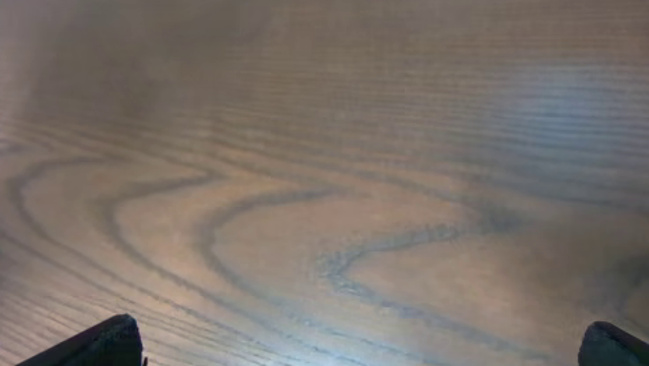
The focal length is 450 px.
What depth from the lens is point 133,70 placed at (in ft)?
1.278

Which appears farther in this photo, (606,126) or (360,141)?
(360,141)

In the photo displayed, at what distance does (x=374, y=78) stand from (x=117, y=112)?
218 millimetres

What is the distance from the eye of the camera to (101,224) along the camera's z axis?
1.133ft

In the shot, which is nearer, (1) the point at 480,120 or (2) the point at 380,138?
(1) the point at 480,120

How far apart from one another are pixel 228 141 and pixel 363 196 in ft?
0.367

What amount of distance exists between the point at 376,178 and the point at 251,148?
0.094 meters

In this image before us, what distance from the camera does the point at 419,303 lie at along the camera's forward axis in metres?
0.234

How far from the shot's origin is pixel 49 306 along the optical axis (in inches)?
13.32

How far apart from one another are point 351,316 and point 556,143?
0.145 metres

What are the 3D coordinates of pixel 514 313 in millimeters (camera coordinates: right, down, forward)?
(93, 64, 215)

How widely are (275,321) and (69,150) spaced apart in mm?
245

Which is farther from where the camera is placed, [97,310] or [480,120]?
[97,310]

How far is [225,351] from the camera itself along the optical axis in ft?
0.887

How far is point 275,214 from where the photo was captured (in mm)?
288

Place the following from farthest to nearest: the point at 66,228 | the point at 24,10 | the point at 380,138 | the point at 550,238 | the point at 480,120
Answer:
the point at 24,10 → the point at 66,228 → the point at 380,138 → the point at 480,120 → the point at 550,238

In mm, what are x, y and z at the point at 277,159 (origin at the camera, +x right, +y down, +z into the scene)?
(-30, -15, 301)

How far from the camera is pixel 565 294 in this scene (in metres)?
0.208

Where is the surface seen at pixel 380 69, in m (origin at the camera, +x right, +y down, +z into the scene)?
(0.037, -0.074, 0.293)

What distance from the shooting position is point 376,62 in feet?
0.970

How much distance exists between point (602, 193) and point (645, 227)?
0.080ft

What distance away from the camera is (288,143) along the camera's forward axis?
11.89 inches

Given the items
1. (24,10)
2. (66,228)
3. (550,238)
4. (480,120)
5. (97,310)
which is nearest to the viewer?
(550,238)
